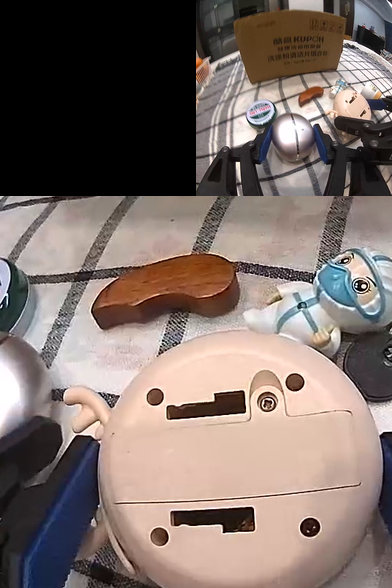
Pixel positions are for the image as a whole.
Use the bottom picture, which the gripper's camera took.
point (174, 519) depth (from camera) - 3.9 inches
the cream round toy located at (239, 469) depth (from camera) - 3.9 inches
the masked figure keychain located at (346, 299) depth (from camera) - 4.8 inches
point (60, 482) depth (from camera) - 3.8 inches
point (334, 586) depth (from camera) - 4.4 inches
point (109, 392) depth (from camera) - 6.3 inches
